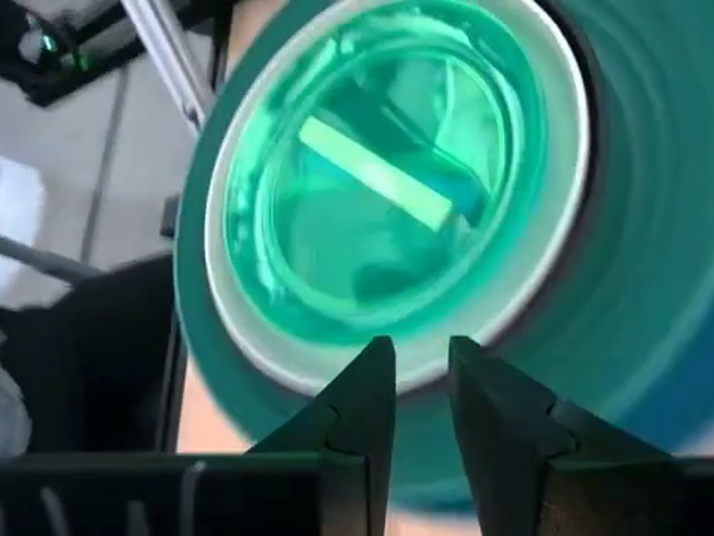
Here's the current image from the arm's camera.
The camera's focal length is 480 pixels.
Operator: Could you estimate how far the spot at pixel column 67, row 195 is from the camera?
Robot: ~161 cm.
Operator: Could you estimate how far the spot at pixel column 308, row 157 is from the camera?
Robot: ~24 cm.
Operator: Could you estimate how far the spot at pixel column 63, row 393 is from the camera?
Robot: ~66 cm.
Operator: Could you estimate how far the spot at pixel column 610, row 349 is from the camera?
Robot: ~13 cm.
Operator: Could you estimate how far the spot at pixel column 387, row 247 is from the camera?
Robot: ~20 cm.
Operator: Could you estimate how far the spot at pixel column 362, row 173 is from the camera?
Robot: ~22 cm.
